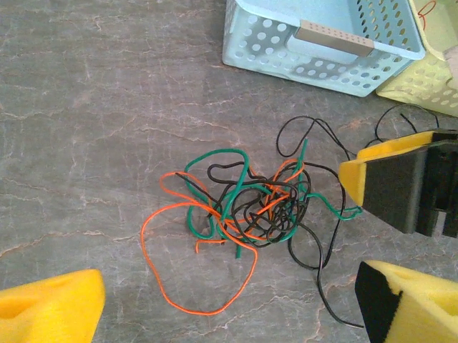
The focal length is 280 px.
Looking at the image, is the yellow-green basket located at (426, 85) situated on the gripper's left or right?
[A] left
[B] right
B
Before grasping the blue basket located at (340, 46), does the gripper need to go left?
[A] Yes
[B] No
B
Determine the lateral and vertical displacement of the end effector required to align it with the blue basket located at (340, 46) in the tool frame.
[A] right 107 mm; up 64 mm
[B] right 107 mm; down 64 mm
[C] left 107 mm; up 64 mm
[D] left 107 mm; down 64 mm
A
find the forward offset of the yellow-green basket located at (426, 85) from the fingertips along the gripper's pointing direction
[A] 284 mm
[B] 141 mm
A
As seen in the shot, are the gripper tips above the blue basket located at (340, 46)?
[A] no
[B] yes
A
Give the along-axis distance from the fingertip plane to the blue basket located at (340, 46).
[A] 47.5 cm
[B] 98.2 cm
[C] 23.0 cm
C
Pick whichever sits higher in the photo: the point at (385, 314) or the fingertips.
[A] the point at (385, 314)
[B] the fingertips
B
